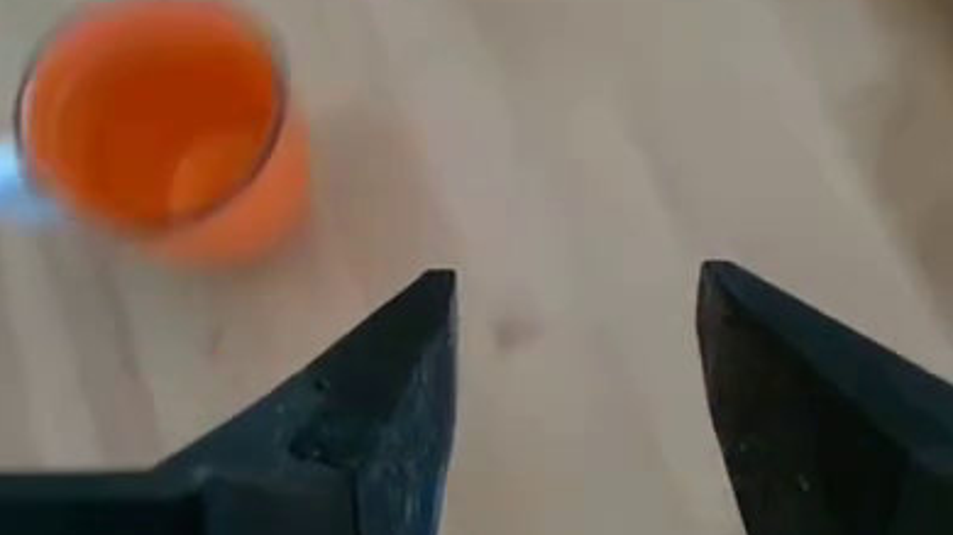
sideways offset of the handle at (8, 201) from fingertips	Left 7.4 inches
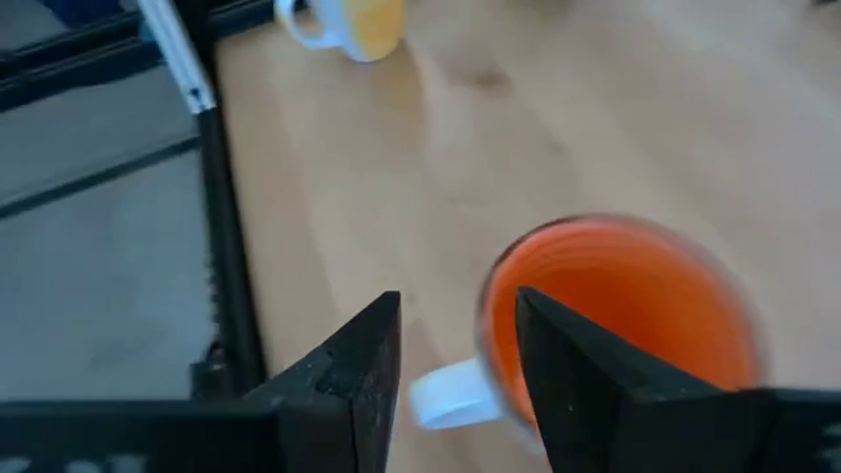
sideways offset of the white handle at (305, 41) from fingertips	Left 4.2 inches
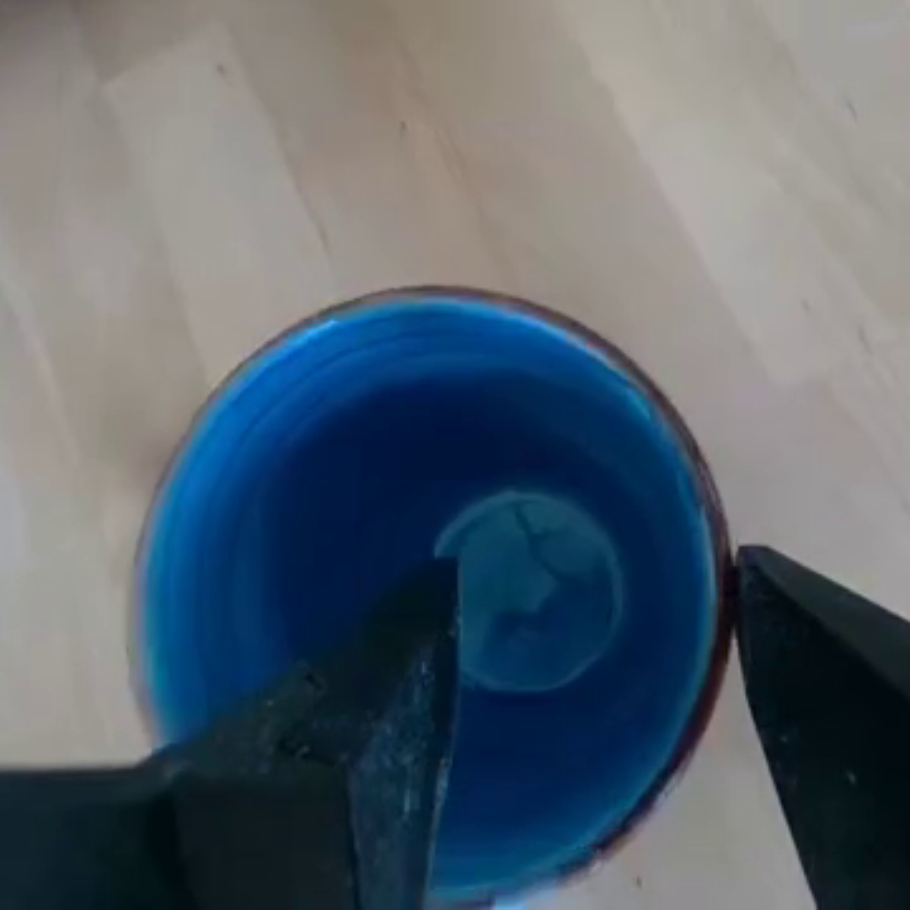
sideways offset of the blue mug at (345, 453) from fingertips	Left 1.6 inches
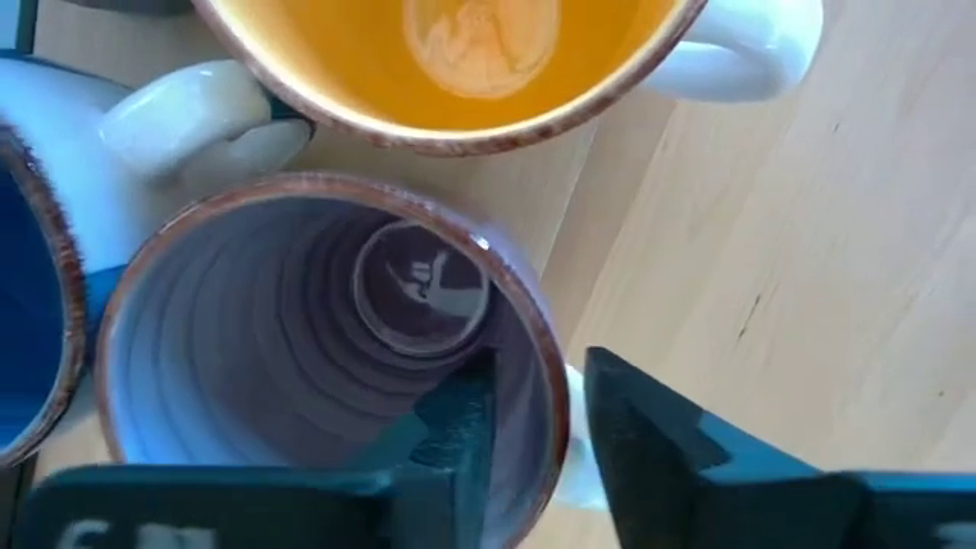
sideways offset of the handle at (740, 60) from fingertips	Right 1.4 inches
